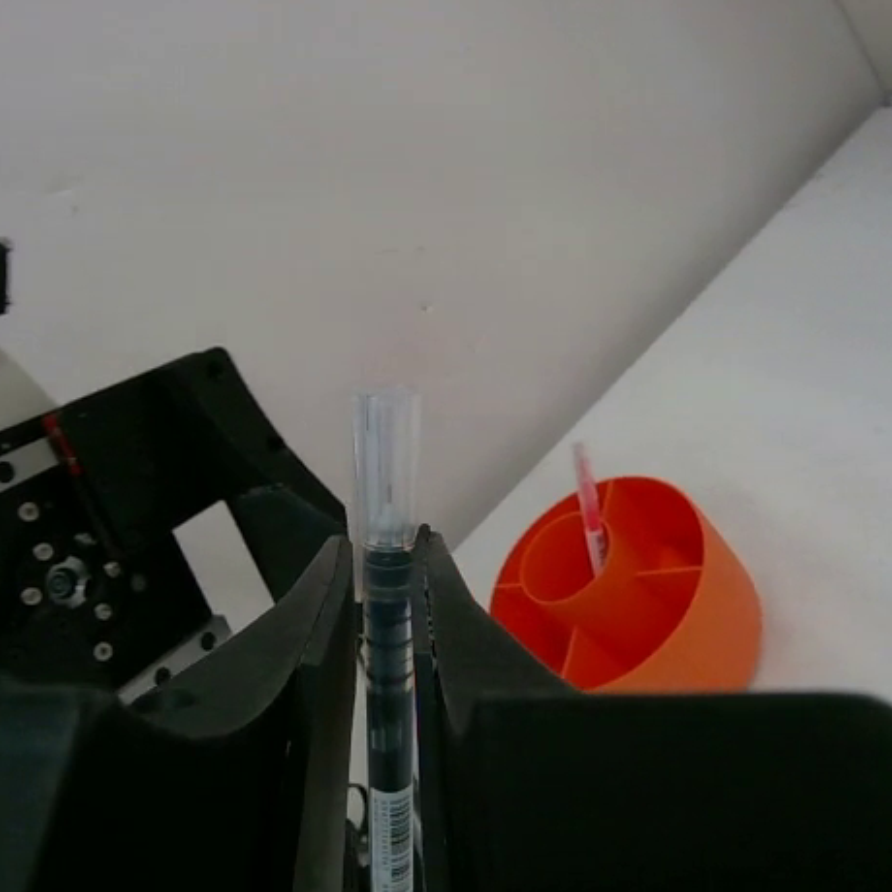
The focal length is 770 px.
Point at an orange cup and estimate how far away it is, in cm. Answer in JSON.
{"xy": [648, 619], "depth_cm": 42.5}
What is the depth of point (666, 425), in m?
0.623
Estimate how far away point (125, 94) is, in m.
0.553
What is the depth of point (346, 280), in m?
0.643
